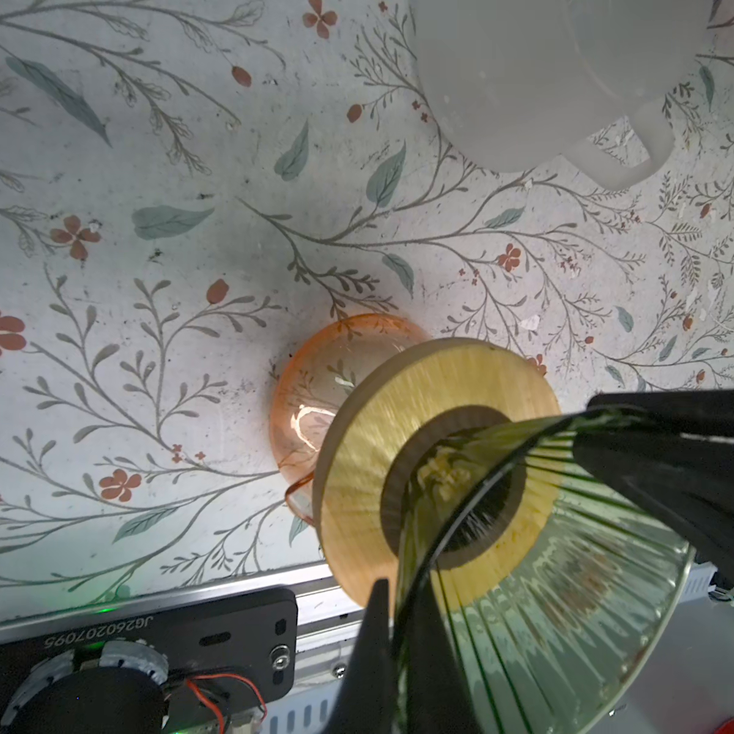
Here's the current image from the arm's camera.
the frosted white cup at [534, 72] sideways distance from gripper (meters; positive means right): +0.052
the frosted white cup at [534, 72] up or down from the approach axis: up
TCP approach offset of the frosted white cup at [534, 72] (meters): 0.117
